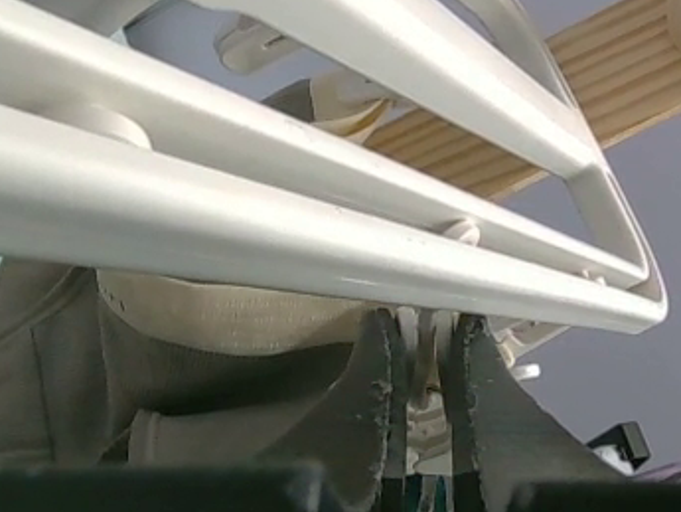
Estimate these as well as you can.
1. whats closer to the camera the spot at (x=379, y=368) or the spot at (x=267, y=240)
spot at (x=267, y=240)
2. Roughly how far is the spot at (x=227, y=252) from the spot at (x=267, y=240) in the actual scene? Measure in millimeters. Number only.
4
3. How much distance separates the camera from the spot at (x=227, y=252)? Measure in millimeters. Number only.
76
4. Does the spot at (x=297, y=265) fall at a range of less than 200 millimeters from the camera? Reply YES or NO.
YES
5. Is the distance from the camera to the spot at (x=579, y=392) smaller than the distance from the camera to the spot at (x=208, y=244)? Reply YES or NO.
NO
